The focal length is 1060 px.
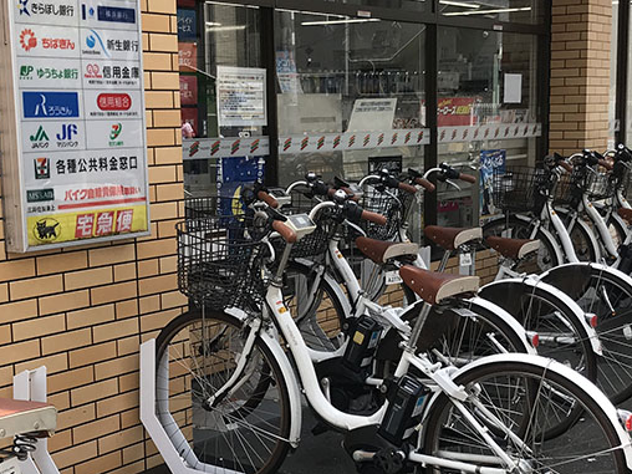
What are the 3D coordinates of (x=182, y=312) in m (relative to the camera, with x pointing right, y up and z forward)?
(-0.60, -0.34, 4.74)

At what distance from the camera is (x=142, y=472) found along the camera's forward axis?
183 inches

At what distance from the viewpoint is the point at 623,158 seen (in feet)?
25.3

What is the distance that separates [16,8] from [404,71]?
4315mm

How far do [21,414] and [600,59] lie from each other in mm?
8072

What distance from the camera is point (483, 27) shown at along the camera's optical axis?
8.66 metres

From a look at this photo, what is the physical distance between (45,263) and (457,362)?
5.57 ft

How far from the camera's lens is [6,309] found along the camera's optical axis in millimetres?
4033

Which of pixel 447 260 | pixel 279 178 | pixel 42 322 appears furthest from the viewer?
pixel 279 178

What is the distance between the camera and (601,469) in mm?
3818

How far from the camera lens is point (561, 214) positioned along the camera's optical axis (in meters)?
7.49

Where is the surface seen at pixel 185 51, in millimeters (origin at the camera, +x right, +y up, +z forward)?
(-729, 1029, 6037)

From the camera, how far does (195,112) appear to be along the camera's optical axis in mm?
6145

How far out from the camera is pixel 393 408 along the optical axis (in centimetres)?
398

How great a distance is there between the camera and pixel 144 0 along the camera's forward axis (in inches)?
177

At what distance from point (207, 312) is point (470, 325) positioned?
1157mm

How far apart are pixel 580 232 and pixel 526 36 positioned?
8.24 feet

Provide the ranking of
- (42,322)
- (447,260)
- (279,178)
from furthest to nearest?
(279,178)
(447,260)
(42,322)

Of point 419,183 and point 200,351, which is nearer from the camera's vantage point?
point 200,351

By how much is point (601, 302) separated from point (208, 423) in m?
2.39

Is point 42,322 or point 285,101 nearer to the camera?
point 42,322

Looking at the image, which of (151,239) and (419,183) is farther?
(419,183)

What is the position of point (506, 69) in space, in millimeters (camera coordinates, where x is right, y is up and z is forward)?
(1614, 1406, 9109)
